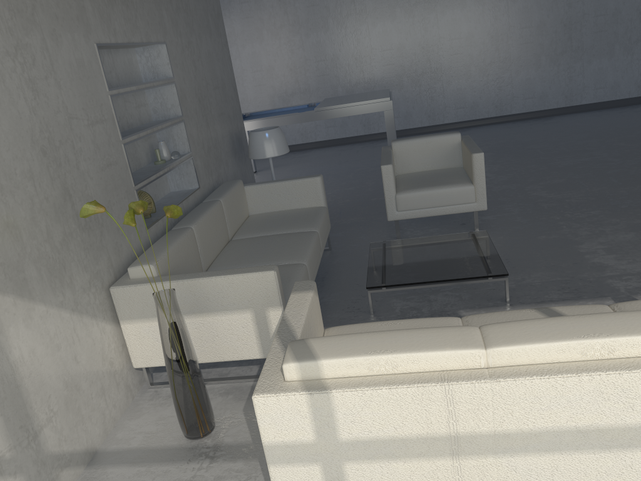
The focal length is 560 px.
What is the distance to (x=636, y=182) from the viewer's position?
471cm

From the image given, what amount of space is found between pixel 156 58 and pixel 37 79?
149 cm

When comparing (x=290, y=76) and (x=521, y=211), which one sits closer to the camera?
(x=521, y=211)

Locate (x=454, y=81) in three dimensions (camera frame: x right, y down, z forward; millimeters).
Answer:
(2008, -2382, 8302)

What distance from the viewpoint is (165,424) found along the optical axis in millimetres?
2502

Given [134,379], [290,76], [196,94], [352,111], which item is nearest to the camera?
[134,379]

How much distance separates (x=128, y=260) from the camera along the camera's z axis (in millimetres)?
2839

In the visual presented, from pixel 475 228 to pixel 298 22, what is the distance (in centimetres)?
535

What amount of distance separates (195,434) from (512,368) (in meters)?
1.43

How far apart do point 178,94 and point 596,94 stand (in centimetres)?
678

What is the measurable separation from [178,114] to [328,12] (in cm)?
519

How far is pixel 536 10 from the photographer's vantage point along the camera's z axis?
25.8ft

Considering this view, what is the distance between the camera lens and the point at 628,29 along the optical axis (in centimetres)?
781

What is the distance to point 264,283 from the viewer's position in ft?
8.12

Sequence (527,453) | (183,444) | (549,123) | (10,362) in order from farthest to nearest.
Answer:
(549,123) → (183,444) → (10,362) → (527,453)

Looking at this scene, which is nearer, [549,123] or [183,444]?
[183,444]

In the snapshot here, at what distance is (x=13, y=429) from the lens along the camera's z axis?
6.34 ft

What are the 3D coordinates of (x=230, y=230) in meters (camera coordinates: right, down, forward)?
(-0.61, -0.07, 3.77)

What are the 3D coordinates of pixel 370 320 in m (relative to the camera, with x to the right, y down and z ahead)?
(0.28, 0.45, 3.14)

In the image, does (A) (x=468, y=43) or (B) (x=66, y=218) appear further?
(A) (x=468, y=43)

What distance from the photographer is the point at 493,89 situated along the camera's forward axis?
8.28 m

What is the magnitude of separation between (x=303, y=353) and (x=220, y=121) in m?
3.31

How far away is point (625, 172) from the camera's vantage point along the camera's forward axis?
5.04 metres
